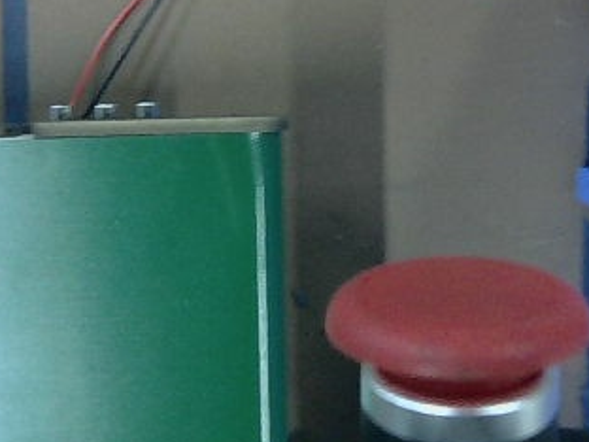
Straight-line distance, the surface at (535,376) to the surface at (493,227) (cm)? Leave out the unit. -> 23.1
Quick one: depth of the surface at (427,210) (cm)? Leave out the unit. -> 36.5
Tell me which of the surface at (40,390) and the surface at (535,376) sits nearer to the lens. -> surface at (535,376)
Less than 60 cm between the lens and the surface at (325,240)? Reply YES or NO. -> YES
I wonder if the surface at (391,416) is further away from the camera than the surface at (319,40). Reply YES or NO. -> NO
What is the distance between the camera and the surface at (493,227) (cm)? Leave out the unit. -> 36.5
